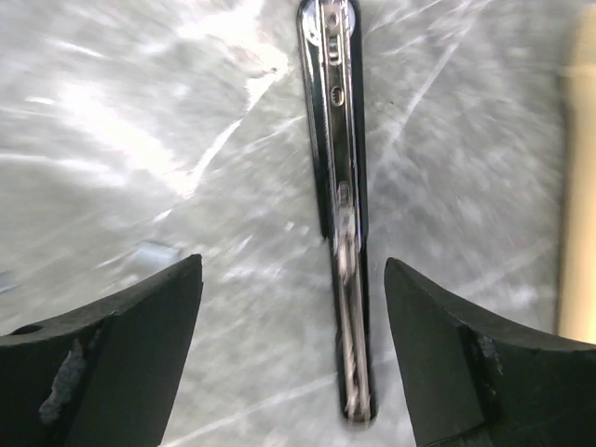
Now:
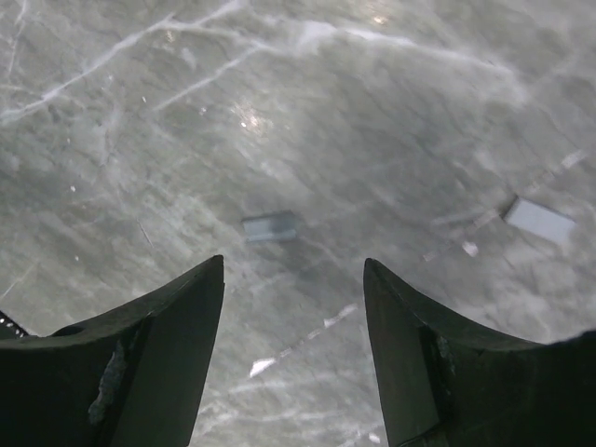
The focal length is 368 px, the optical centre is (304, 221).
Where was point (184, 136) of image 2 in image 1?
out of view
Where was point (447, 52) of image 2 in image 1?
[65, 161]
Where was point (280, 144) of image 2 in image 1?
out of view
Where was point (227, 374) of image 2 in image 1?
out of view
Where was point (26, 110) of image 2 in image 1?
out of view
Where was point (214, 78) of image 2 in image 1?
out of view
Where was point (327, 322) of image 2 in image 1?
hidden
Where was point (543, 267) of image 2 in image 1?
hidden
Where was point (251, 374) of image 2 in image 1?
hidden
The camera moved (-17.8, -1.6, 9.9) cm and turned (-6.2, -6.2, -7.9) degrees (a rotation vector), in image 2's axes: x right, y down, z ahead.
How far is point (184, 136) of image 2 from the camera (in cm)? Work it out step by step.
In image 1: out of view, so can't triangulate
Depth by eye ≈ 17.6 cm
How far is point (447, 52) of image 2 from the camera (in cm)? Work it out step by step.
In image 1: (65, 161)
Lens distortion: small
Corrected for the turn = (65, 161) rotated by (6.2, 6.2, 7.9) degrees = (125, 95)
Shift in x = 125 − 447 = -322 px
Pixels from centre = 125 − 304 = -179 px
Depth = (focal length × move right − pixels from centre × move ahead) ÷ shift = (368 × (-17.8) − (-179) × 9.9) ÷ (-322) = (-6550.4 − (-1772.1)) ÷ (-322) = -4778.3 ÷ (-322) = 14.8 cm
